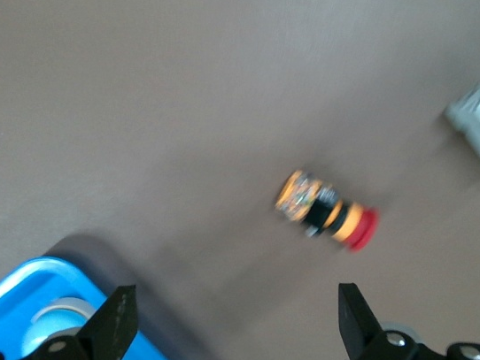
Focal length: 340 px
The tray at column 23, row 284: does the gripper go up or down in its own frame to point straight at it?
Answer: down
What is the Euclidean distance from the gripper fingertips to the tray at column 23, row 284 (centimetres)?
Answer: 22.2
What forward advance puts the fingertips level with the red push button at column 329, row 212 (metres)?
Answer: 0.105
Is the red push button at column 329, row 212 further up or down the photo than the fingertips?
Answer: up
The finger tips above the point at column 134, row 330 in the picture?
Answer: yes
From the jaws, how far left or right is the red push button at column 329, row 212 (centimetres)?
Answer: 6.6 to the right
